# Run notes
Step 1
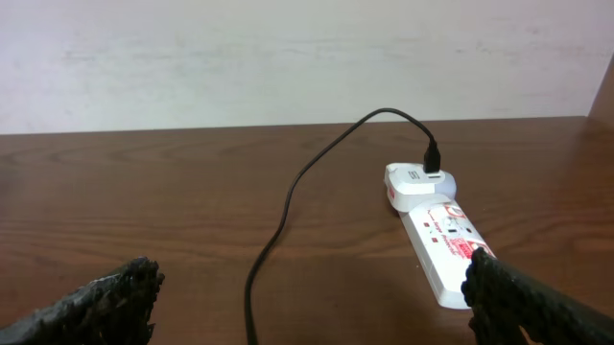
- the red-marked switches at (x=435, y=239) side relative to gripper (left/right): Right.
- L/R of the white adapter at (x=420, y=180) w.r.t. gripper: Right.
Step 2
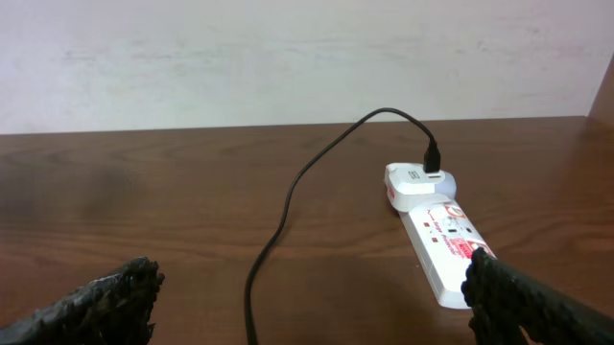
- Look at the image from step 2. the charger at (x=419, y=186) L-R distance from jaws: 12.0 centimeters to the right.
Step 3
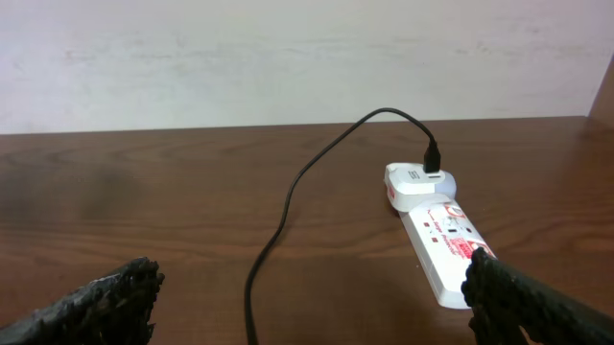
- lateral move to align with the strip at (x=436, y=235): 13.1 centimeters to the right.
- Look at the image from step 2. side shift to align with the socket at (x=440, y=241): 13.1 centimeters to the right.
